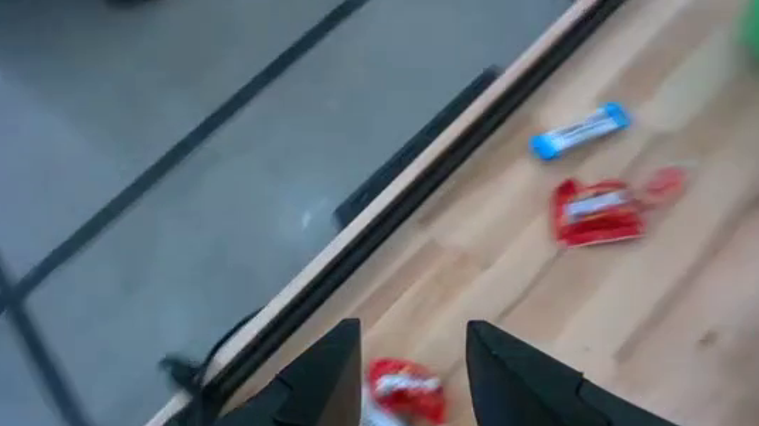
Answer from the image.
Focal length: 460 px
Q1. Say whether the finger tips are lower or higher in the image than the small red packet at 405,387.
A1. higher

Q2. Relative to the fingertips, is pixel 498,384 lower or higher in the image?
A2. lower

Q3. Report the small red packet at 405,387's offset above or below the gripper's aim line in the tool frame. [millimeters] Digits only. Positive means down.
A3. 180

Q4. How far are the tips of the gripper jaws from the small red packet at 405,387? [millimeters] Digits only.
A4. 296

